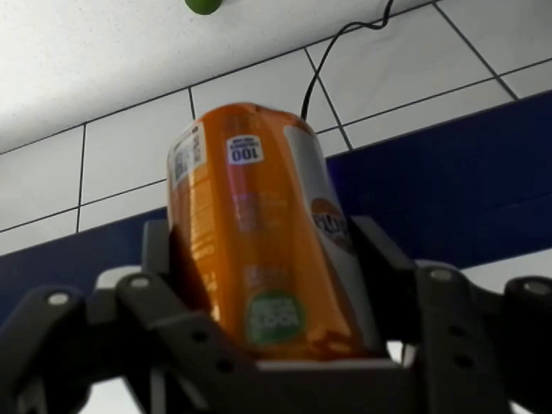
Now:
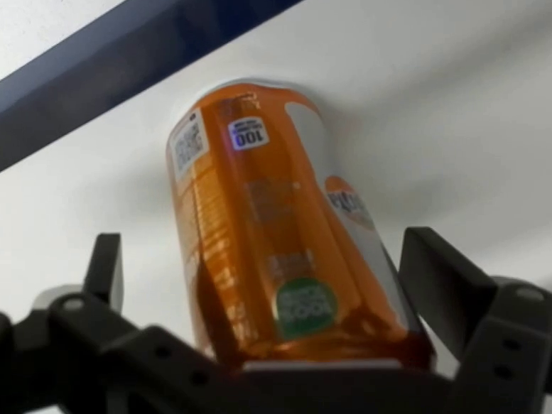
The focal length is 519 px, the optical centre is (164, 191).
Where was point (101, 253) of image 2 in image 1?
on the gripper
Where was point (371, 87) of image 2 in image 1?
hidden
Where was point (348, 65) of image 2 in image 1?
hidden
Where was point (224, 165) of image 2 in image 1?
moved
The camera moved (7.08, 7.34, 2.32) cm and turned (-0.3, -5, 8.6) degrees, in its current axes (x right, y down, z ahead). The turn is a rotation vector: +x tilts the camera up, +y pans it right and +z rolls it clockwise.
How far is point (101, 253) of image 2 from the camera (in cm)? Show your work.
Same point in image 1: it moves with the camera, so can't triangulate
Depth by eye ≈ 14.7 cm
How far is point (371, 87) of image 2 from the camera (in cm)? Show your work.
Same point in image 1: hidden, so can't triangulate
Depth by eye ≈ 17.7 cm
